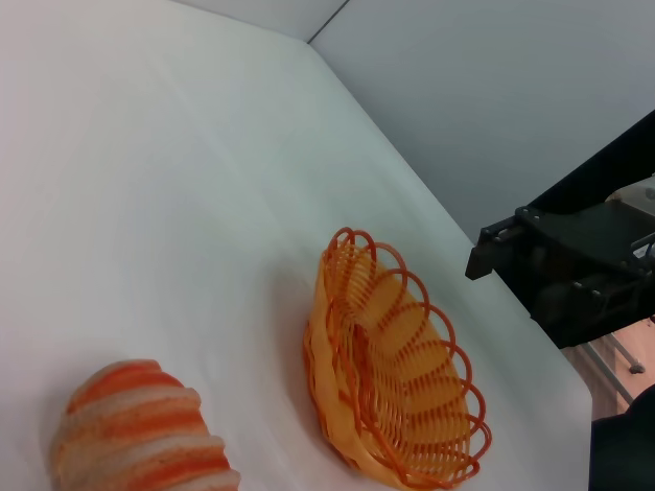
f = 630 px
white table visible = YES.
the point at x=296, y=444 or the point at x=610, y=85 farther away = The point at x=610, y=85.
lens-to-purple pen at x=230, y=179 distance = No purple pen in this image.
